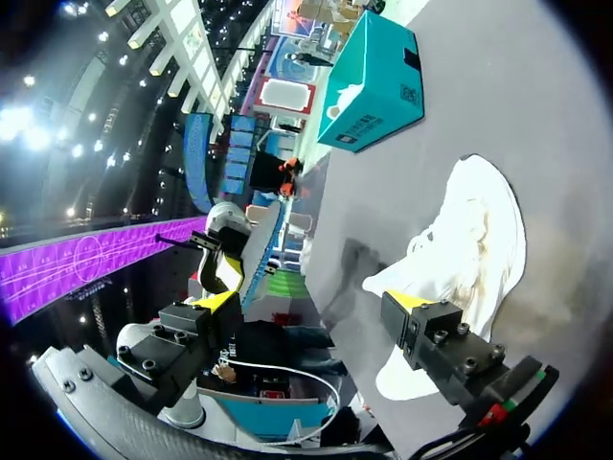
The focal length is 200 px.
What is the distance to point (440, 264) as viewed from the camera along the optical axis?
138 millimetres

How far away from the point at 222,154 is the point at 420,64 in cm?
813.3

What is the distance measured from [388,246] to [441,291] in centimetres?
28.4

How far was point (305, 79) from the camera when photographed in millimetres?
6156

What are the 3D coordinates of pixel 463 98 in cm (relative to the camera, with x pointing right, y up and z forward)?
(24.8, 19.8, 21.4)

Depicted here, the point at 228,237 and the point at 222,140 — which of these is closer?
the point at 228,237

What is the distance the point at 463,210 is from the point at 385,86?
0.272 m

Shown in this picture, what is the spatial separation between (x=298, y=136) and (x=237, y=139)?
2391mm

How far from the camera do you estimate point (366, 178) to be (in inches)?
21.76

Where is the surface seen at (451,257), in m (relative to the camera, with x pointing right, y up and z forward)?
(0.121, -0.032, 0.142)

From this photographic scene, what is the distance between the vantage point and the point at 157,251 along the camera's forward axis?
621.3 cm

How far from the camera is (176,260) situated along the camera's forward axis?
6476 mm

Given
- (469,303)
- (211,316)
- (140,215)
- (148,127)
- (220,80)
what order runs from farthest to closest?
(220,80), (140,215), (148,127), (469,303), (211,316)

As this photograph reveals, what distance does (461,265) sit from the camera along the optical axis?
0.135 meters

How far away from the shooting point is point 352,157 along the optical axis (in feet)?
2.229

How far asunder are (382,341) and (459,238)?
0.286m

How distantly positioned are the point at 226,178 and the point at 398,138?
7.892 meters

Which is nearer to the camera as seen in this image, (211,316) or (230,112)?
(211,316)

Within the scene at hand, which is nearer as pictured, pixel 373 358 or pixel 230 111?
pixel 373 358

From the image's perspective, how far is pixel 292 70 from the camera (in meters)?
5.960

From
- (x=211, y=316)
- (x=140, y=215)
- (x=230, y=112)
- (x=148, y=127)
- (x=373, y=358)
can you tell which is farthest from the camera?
(x=230, y=112)

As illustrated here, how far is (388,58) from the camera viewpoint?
0.290m

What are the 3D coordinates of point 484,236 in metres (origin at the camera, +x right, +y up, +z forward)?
(0.161, -0.015, 0.136)
